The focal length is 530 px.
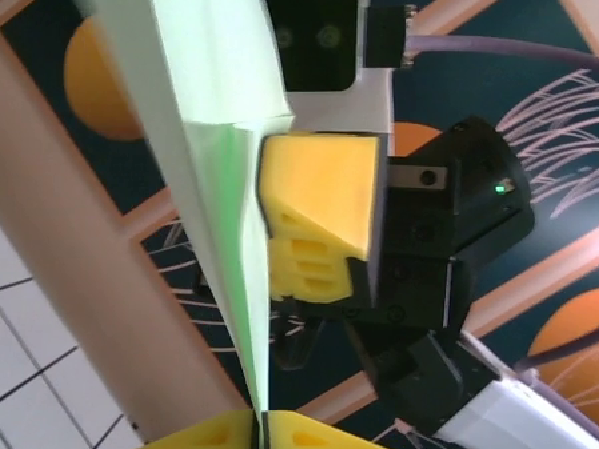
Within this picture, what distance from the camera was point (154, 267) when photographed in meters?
0.704

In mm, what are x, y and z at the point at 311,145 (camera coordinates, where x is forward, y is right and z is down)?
(133, 3, -20)

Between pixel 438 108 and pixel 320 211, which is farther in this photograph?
pixel 438 108

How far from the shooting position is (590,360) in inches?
28.34

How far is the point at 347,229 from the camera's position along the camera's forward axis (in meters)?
0.136

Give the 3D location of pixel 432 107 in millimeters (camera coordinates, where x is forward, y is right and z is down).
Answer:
(677, 165, -146)

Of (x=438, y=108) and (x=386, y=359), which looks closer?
(x=386, y=359)

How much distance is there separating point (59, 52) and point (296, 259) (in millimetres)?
680

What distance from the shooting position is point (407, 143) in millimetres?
678

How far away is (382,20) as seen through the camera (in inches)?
8.22

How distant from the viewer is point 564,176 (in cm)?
68.8

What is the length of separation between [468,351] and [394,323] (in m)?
0.123

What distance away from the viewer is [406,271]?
0.195 m

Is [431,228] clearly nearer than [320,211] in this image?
No

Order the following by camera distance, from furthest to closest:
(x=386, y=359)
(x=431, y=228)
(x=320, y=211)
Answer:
(x=386, y=359)
(x=431, y=228)
(x=320, y=211)

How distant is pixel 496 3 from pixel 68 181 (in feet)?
1.947

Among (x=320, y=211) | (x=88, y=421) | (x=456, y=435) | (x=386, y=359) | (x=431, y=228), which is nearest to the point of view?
(x=320, y=211)

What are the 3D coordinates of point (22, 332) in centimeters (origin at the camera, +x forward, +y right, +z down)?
(53.6, -29.7, 11.6)

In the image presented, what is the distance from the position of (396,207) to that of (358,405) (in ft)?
1.804

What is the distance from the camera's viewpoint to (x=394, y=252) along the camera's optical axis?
198 mm

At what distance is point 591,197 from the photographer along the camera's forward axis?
69.1 centimetres

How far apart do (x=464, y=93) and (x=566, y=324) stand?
12.74 inches

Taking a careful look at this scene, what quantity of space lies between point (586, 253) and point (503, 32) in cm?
29.6
